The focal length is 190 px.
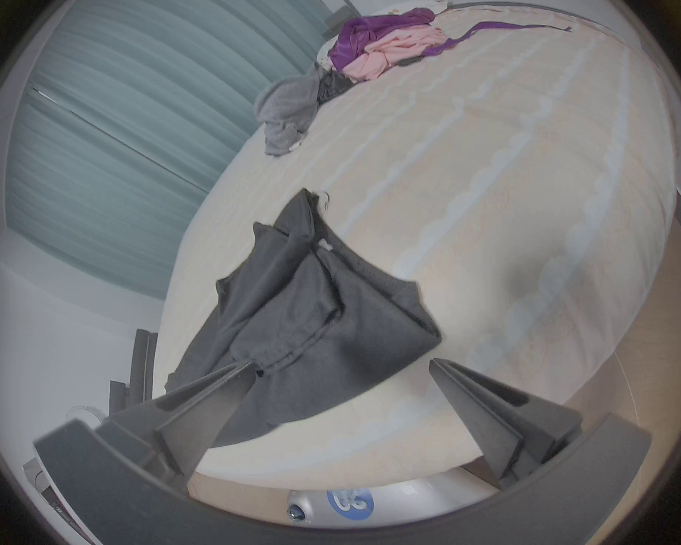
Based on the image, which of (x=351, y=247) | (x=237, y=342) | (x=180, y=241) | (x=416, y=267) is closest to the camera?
(x=416, y=267)

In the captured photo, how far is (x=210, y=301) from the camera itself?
1.090 ft

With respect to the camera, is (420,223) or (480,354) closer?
(480,354)

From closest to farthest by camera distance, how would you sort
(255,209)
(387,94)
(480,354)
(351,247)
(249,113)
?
(480,354), (351,247), (387,94), (255,209), (249,113)

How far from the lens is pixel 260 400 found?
15.1cm

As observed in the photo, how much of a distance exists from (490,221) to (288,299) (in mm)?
169

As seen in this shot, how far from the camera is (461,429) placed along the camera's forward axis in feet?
0.252

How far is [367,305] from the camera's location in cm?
13.1

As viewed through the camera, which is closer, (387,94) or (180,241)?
(387,94)

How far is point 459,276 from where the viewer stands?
107mm

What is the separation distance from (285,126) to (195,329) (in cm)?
46.7

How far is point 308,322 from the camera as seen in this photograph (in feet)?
0.492

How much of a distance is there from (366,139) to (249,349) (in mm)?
281

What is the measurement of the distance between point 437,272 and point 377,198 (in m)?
0.090

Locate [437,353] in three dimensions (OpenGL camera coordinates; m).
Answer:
(0.056, -0.047, -0.099)

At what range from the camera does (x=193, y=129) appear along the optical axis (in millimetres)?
956

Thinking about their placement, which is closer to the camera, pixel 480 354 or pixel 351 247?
pixel 480 354

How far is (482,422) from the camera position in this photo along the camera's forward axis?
4.6cm

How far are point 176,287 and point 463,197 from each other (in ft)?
3.248

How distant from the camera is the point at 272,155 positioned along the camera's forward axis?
16.70 inches

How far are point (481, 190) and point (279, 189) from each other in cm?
29.7

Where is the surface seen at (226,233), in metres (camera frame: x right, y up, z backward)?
(-0.273, 0.093, -0.412)

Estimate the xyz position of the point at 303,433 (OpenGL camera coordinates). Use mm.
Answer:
(-29, -131, -127)
